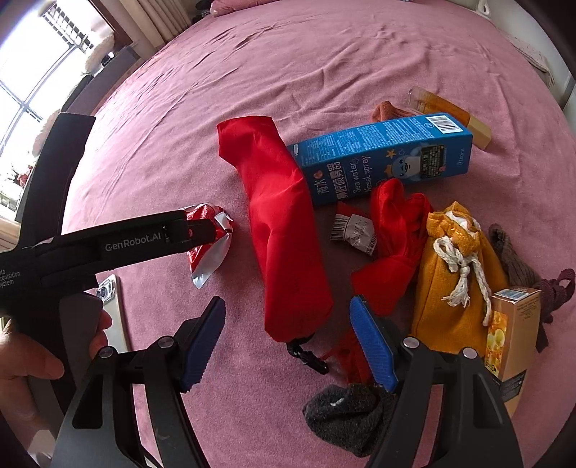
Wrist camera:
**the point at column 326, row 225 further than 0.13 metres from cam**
Yes.

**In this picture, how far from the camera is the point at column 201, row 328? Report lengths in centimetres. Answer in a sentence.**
The point at column 201, row 328 appears at a camera distance of 8.0 centimetres.

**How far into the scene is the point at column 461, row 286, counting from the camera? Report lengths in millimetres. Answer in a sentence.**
The camera sees the point at column 461, row 286 at a depth of 113 millimetres.

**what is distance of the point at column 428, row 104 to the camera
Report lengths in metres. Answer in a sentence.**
The z-distance from the camera to the point at column 428, row 104 is 0.191 metres.

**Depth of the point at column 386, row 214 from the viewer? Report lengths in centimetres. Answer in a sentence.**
From where the picture was taken, the point at column 386, row 214 is about 13.8 centimetres away.

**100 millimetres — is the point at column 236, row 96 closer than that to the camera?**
No.

